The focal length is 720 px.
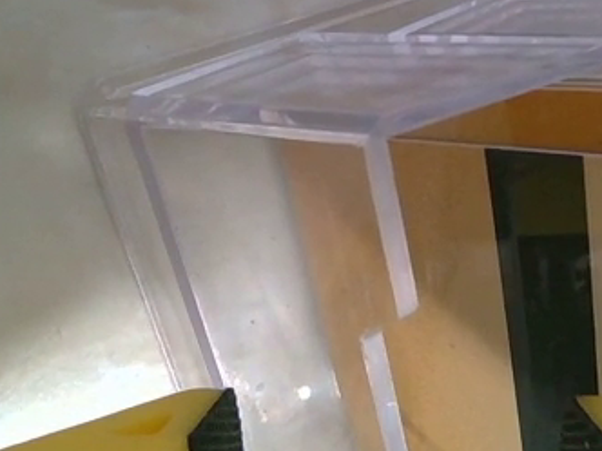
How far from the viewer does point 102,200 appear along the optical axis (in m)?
0.108

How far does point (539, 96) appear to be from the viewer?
84mm

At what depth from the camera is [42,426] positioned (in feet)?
0.377

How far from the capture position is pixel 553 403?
0.104 m

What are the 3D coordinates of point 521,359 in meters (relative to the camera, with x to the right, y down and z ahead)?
(0.033, 0.020, 0.104)

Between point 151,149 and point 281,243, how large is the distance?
0.094ft

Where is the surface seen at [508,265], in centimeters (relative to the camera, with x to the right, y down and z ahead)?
(2.9, 0.6, 9.8)

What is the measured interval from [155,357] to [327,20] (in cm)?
6.1

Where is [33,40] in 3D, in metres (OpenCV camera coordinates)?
(-0.035, -0.024, 0.097)

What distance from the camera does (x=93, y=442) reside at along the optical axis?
0.080 metres

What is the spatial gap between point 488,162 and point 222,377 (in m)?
0.062

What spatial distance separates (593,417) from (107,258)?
0.071 m

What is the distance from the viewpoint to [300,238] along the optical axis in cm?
12.7

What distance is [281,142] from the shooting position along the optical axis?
0.118 metres

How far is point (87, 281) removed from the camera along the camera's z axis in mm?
111

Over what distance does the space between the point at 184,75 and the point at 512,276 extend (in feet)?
0.184

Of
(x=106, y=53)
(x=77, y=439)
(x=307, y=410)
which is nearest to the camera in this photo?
(x=77, y=439)

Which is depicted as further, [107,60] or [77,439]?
[107,60]

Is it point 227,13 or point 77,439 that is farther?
point 227,13

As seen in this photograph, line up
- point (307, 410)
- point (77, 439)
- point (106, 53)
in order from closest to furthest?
point (77, 439) < point (106, 53) < point (307, 410)

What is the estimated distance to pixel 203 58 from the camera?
109 millimetres

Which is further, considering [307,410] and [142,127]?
[307,410]

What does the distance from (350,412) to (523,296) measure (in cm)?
5.7
